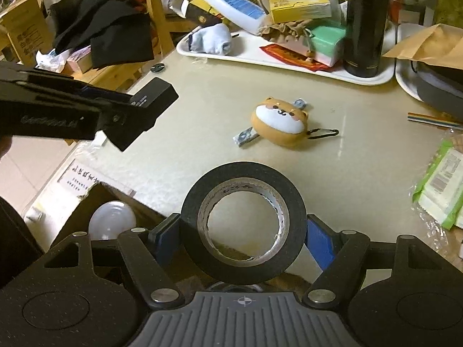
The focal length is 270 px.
The real-world distance between the cardboard box seen at (305, 1) and the black tape roll seen at (234, 177) is approximately three hundred sixty-one millimetres.
Given the black tape roll seen at (234, 177) and the cardboard box seen at (305, 1), the farther one from the lens is the cardboard box.
Width-wise, the black tape roll seen at (234, 177) comes in at sixty-four millimetres.
